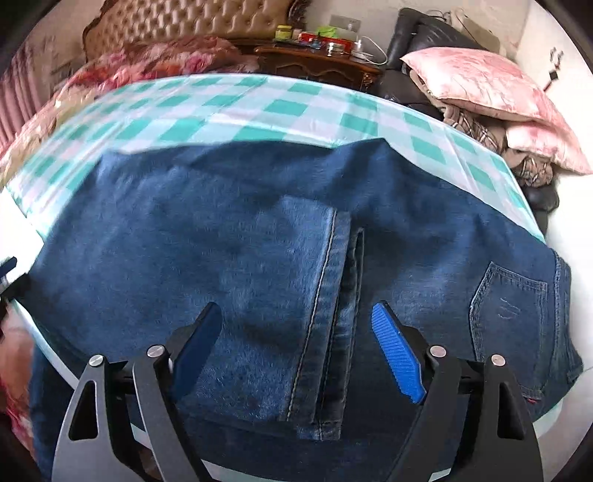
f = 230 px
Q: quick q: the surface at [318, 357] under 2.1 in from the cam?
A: no
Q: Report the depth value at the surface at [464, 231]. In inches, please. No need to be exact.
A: approximately 7 in
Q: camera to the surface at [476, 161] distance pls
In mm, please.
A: approximately 303 mm
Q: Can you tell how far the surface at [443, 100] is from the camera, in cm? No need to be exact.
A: approximately 45 cm
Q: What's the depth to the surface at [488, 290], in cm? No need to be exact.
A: approximately 14 cm
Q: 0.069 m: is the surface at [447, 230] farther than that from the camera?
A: yes
